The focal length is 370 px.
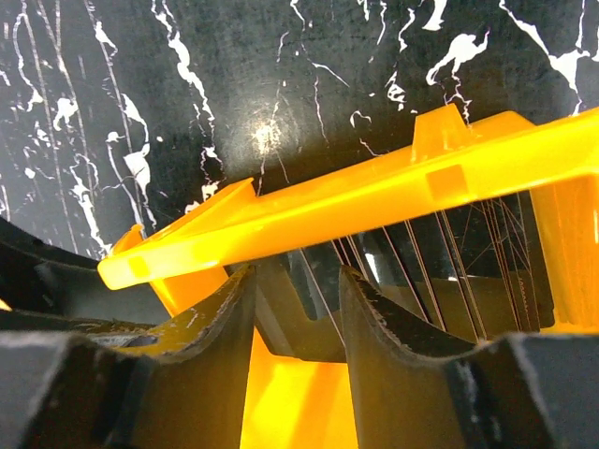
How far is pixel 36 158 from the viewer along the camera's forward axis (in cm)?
20.9

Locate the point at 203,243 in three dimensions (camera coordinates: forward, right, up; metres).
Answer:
(0.106, -0.029, -0.004)

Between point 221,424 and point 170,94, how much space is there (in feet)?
0.472

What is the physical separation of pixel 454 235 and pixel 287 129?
0.085 meters

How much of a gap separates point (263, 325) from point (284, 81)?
0.132 metres

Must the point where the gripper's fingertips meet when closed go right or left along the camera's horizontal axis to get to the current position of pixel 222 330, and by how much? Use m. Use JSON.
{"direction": "left", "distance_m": 0.017}

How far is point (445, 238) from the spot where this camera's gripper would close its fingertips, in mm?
65

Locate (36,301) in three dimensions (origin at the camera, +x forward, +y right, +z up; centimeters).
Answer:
(16.6, -12.2, -3.3)

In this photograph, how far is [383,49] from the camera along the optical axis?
13.6cm

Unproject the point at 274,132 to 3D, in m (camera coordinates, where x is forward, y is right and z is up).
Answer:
(0.162, -0.013, 0.043)

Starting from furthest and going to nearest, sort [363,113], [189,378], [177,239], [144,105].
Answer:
1. [144,105]
2. [363,113]
3. [177,239]
4. [189,378]

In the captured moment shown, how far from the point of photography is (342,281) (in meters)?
0.134

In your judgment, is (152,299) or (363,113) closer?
(363,113)

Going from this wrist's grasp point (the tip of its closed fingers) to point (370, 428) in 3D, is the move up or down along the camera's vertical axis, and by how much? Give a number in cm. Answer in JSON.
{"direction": "down", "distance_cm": 2.7}

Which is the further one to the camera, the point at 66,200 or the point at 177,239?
the point at 66,200

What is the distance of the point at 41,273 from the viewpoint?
0.162 meters

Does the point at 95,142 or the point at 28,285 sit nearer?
the point at 28,285

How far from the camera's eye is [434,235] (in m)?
0.158

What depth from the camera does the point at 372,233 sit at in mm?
167

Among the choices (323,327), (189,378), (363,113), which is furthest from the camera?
(323,327)

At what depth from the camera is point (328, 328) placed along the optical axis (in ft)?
0.648

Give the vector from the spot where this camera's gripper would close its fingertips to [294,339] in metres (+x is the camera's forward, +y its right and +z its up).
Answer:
(0.059, -0.003, -0.043)

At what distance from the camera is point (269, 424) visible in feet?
0.565

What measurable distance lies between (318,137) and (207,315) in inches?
3.70

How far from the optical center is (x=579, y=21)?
11.7 centimetres

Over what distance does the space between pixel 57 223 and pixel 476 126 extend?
238mm

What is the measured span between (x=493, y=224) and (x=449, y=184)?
78 millimetres
